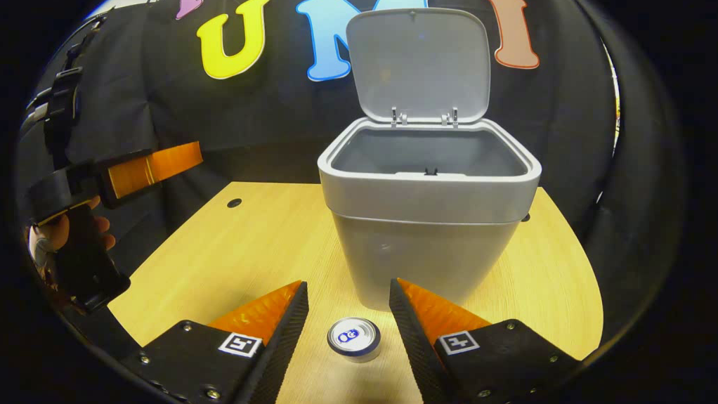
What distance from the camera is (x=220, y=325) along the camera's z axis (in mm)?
76

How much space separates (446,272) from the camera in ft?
0.712

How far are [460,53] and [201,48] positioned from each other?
0.737 meters

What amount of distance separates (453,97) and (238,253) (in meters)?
0.559

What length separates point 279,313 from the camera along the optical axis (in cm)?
9.9

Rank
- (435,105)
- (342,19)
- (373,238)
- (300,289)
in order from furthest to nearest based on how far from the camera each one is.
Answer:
(342,19)
(435,105)
(373,238)
(300,289)

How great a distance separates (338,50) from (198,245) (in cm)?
68.5

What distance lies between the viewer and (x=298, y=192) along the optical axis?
65.6cm

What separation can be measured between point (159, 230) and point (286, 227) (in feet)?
2.117

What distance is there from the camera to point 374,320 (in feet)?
1.010

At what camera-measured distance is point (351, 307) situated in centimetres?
33.8

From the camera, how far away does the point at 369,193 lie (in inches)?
6.76

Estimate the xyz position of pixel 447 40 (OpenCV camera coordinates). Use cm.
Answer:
(12.1, -23.6, 20.2)

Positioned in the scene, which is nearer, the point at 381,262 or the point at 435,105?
the point at 381,262

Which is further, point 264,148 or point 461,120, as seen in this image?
point 264,148

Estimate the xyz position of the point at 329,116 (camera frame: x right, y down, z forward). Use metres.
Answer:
(-0.075, -0.248, 0.537)

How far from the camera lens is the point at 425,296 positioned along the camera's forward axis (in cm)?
11.9

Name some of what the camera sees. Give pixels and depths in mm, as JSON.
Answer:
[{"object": "small grey desktop garbage bin", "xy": [423, 210], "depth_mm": 169}]
